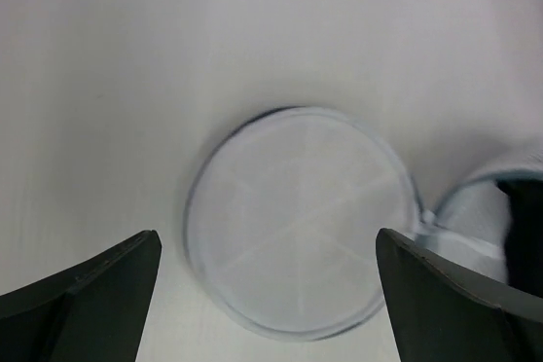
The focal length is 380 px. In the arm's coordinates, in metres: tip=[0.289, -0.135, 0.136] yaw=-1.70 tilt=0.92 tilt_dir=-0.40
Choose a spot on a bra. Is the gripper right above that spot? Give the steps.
Bra: pixel (536, 238)
Going straight down, the gripper lands at: (212, 219)
Offset right in the image ≈ 0.197 m
Offset up in the image ≈ -0.014 m
Image right, in the arm's axes = (cos(yaw), sin(yaw)) = (cos(-1.70), sin(-1.70)) = (-0.129, -0.992)
Image up, in the arm's axes = (-sin(yaw), cos(yaw)) = (0.992, -0.129)
Move = offset right · image right + offset up · image up = 0.197 · (-0.129, -0.992) + (-0.014) · (0.992, -0.129) = (-0.039, -0.194) m
Goal = tip + move = (0.289, -0.135) + (-0.039, -0.194) = (0.250, -0.329) m
Distance to move = √((-0.039)² + (-0.194)²) = 0.198 m
Lined up (within 0.02 m)? 0.198 ≥ 0.02, so no
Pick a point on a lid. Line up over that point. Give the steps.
Lid: pixel (298, 219)
Going straight down, the gripper lands at: (212, 219)
Offset right in the image ≈ 0.064 m
Offset up in the image ≈ -0.002 m
Image right, in the arm's axes = (cos(yaw), sin(yaw)) = (cos(-1.70), sin(-1.70)) = (-0.129, -0.992)
Image up, in the arm's axes = (-sin(yaw), cos(yaw)) = (0.992, -0.129)
Move = offset right · image right + offset up · image up = 0.064 · (-0.129, -0.992) + (-0.002) · (0.992, -0.129) = (-0.010, -0.063) m
Goal = tip + move = (0.289, -0.135) + (-0.010, -0.063) = (0.279, -0.198) m
Distance to move = √((-0.010)² + (-0.063)²) = 0.064 m
Lined up before moving (within 0.02 m)? 0.064 ≥ 0.02, so no
